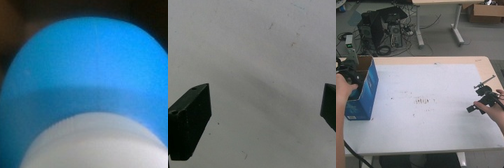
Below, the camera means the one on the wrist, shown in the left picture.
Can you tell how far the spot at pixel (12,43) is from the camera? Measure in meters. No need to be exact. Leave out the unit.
0.16
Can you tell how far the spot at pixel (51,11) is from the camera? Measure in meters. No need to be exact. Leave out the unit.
0.21
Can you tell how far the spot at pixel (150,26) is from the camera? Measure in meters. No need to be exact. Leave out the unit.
0.16
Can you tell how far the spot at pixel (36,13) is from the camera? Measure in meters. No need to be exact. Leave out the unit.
0.21
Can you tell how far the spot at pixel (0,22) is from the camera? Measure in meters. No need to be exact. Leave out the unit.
0.14
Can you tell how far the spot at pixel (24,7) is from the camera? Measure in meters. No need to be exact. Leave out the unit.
0.20
